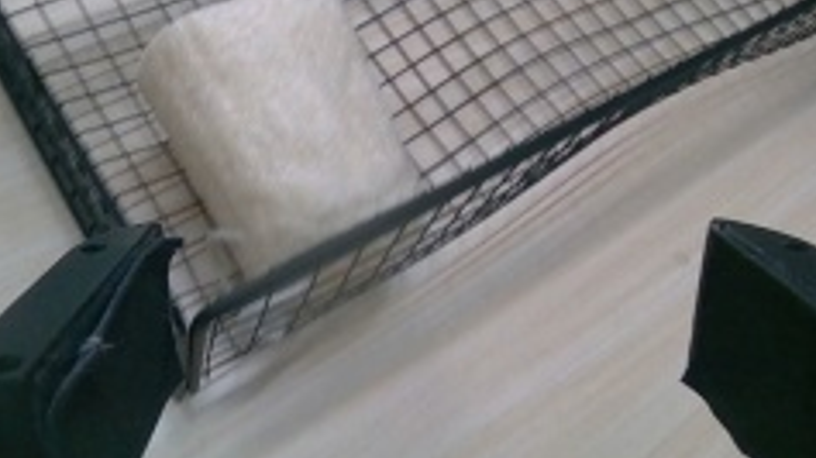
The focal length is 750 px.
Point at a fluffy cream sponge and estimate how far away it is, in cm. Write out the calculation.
Location: (256, 87)
Edge pixels: (183, 165), (366, 71)
Apparent span = √((366 - 183)² + (165 - 71)²) = 206 px
Physical span ≈ 5.7 cm
Depth = focal length · physical span / apparent span = 750 · 5.7 / 206 = 20.8 cm
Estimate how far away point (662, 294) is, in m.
0.28
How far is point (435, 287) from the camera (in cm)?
25.5
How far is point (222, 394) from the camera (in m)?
0.23
